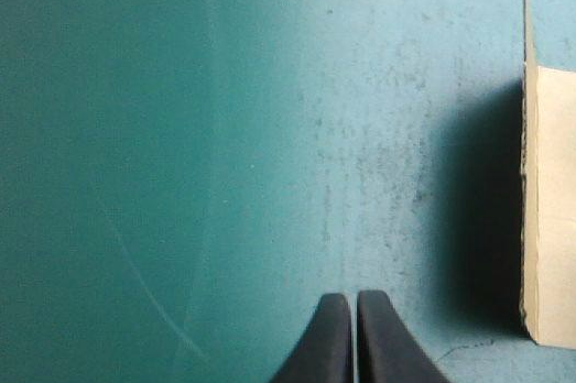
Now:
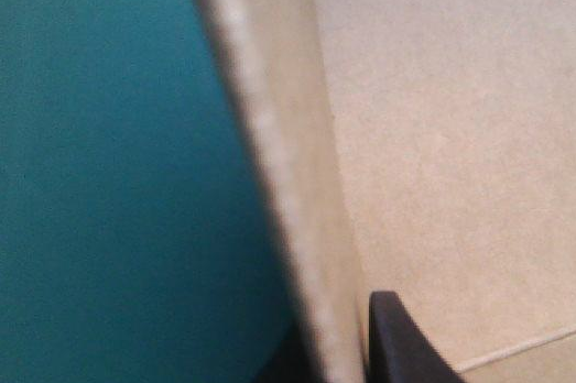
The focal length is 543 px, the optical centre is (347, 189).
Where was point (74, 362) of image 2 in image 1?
out of view
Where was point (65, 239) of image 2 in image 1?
out of view
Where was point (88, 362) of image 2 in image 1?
out of view
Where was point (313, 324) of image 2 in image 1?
moved
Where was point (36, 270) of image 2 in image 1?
out of view
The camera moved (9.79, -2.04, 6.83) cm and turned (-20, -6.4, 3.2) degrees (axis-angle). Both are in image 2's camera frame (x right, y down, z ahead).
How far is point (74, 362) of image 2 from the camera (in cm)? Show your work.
In image 1: out of view, so can't triangulate
Estimated depth ≈ 23.9 cm
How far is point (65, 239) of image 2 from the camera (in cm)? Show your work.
In image 1: out of view, so can't triangulate
Estimated depth ≈ 23.4 cm
